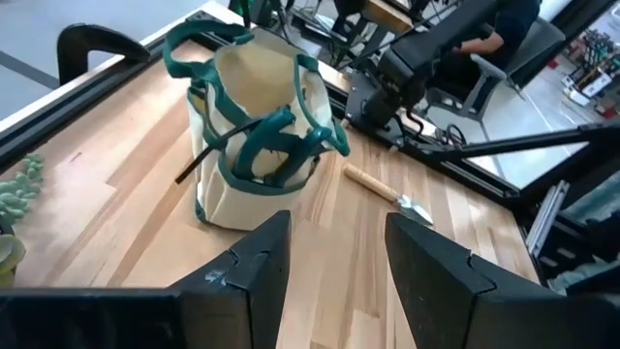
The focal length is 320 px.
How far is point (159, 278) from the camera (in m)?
0.281
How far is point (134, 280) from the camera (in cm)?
27.0
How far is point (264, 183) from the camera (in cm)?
26.5
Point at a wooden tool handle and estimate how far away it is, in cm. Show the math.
Pixel: (354, 173)
Endpoints: (345, 168), (397, 198)
Size in the image = sqrt((397 - 345)^2 + (198 - 168)^2) = 60 px
Actual size: about 9.5 cm
Distance from the camera = focal length * actual size / size in the image = 320 * 9.5 / 60 = 50.7 cm
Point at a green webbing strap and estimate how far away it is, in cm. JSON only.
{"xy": [181, 69], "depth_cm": 22.9}
